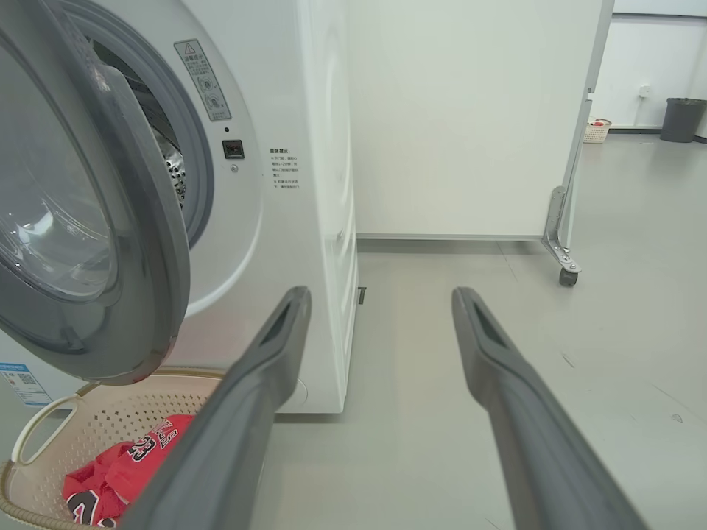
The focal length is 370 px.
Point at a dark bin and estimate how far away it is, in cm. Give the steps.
Pixel: (683, 120)
Edges: (664, 116), (699, 123)
Size in pixels = √((699 - 664)² + (123 - 116)²) = 36 px
Actual size ≈ 23.2 cm
Distance from the camera = focal length · actual size / size in pixels = 370 · 23.2 / 36 = 238.4 cm
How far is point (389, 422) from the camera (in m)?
0.611
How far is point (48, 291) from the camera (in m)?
0.430
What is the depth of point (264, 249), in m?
0.438
